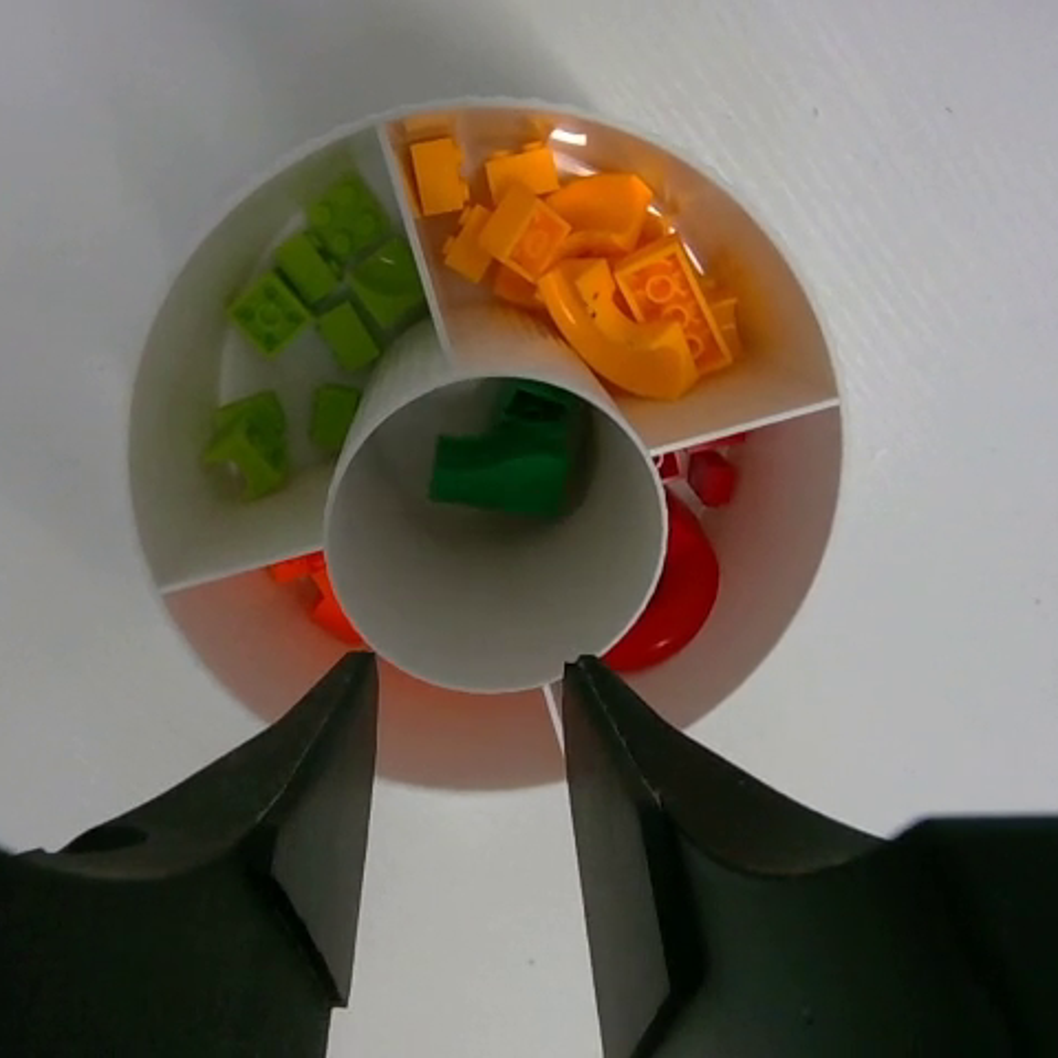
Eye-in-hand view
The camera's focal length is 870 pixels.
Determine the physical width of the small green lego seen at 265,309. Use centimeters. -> 1.6
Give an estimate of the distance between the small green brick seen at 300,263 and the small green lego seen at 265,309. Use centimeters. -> 1.4
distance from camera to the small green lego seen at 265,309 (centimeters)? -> 21.6
